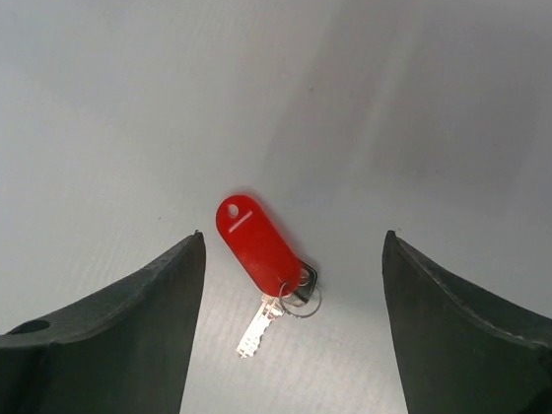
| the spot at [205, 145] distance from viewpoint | 7.5 in. |
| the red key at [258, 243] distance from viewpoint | 7.1 in. |
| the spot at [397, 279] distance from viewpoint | 5.0 in. |
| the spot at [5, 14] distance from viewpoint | 8.6 in. |
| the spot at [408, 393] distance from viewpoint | 4.5 in. |
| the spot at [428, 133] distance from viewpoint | 6.5 in. |
